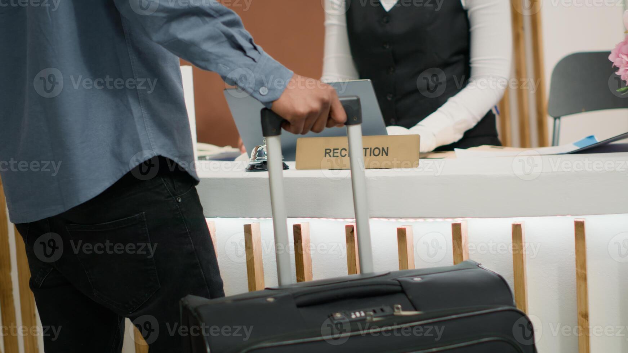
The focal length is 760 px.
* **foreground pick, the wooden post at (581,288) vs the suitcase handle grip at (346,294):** the suitcase handle grip
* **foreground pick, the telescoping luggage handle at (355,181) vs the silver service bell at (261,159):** the telescoping luggage handle
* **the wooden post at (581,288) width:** 0.02 m
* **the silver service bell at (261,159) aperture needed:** 0.07 m
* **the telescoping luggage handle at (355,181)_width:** 0.15 m
